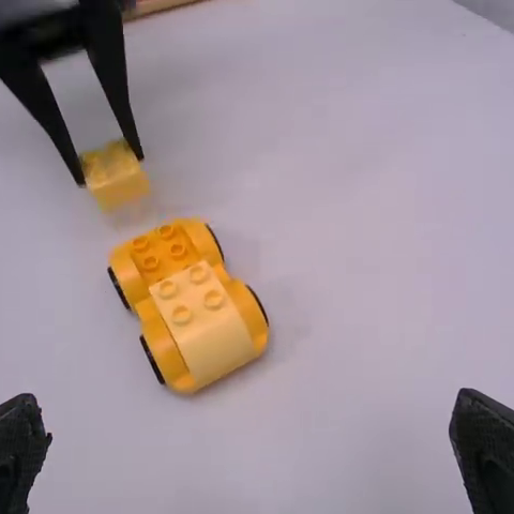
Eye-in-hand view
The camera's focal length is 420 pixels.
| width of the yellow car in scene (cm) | 5.1 |
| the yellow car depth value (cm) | 19.0 |
